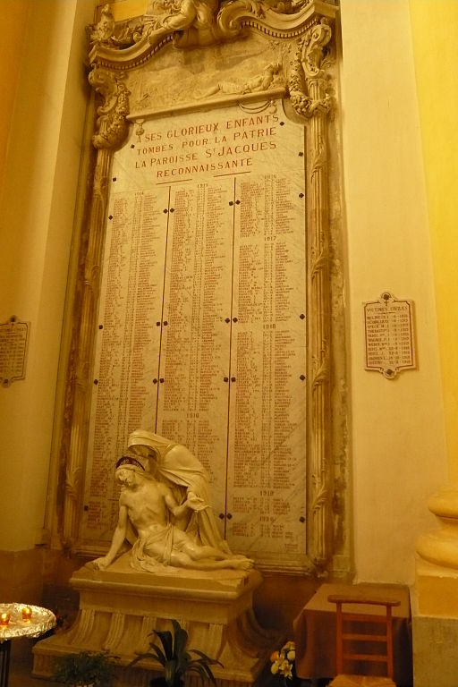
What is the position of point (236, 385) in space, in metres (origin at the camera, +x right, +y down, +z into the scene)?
(0.06, 0.35, 4.80)

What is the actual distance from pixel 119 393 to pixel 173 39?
358 cm

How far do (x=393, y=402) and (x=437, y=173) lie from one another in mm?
1625

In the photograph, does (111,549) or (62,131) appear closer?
(111,549)

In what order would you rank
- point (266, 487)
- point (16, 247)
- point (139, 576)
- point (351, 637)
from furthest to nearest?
point (16, 247)
point (266, 487)
point (139, 576)
point (351, 637)

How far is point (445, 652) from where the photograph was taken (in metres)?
2.81

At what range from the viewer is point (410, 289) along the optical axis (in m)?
4.36

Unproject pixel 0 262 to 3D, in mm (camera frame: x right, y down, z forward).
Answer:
(-2092, -741, 5336)

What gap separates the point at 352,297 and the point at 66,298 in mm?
2689

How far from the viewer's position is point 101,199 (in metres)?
5.64

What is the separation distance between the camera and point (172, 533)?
4.02m

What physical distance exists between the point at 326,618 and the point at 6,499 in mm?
2868

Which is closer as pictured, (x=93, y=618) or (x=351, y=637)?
(x=351, y=637)

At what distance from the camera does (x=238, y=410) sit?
15.5ft

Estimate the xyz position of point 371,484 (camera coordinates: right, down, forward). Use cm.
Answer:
(101, 100, 412)

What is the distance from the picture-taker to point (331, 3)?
5.49 m

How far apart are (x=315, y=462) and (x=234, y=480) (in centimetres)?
66

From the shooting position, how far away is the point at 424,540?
131 inches

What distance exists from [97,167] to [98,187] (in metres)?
0.26

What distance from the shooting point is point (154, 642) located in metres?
3.69

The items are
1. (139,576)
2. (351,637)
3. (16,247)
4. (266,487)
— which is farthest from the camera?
(16,247)

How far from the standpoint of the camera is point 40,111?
5711 millimetres

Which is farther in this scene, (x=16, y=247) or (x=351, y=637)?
(x=16, y=247)
